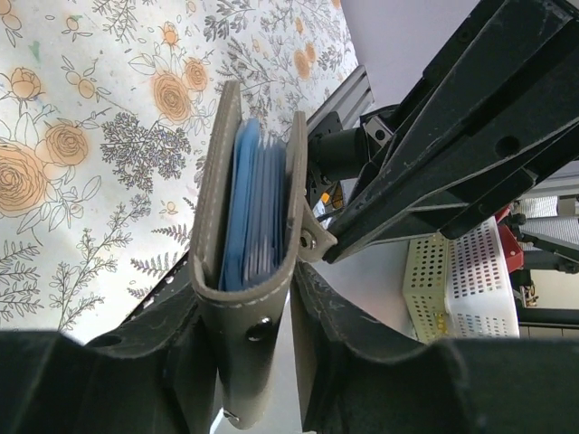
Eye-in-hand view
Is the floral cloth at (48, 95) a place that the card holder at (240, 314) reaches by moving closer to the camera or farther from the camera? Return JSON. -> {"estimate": "farther"}
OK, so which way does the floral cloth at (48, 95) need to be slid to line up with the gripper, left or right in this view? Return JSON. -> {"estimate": "right"}
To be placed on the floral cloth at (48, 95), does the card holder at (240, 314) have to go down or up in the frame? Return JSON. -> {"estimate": "up"}
